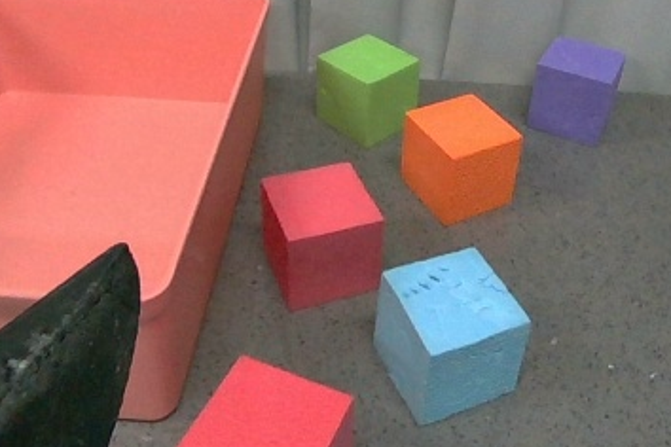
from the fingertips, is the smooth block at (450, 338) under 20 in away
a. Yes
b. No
a.
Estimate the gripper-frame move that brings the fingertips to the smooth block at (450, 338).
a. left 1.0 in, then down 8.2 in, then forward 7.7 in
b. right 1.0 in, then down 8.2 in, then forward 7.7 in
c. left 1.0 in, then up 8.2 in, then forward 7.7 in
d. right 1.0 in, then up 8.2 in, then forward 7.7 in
b.
